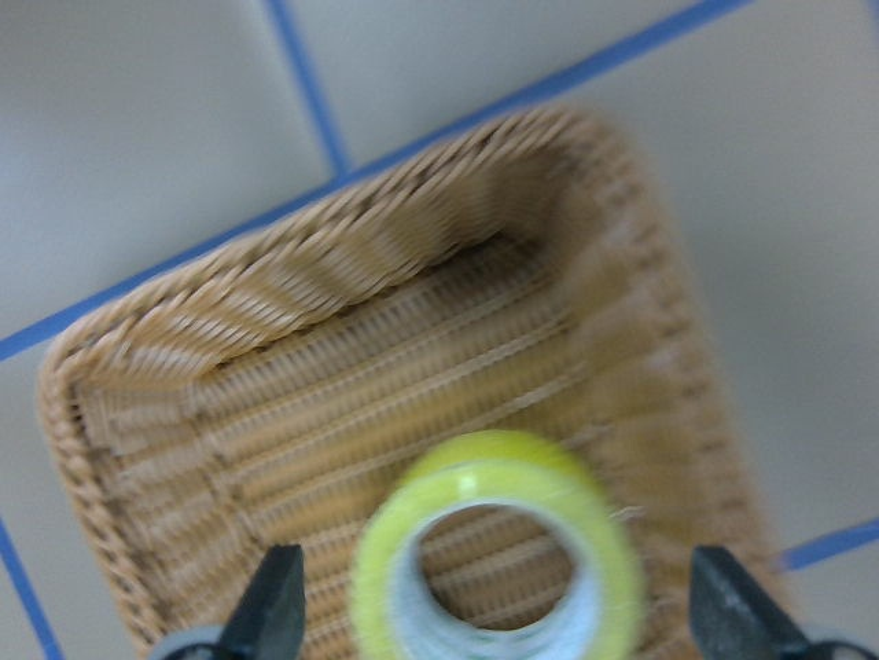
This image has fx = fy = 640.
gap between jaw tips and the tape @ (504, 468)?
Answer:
roughly 0.085 m
